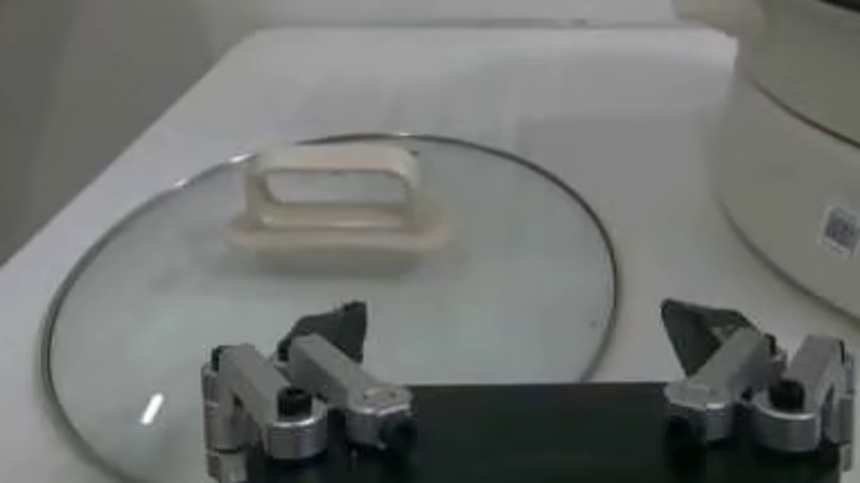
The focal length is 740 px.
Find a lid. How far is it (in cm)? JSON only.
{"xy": [423, 226], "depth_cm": 37.0}
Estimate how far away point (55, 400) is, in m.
0.315
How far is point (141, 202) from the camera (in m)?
0.459
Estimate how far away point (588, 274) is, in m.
0.382
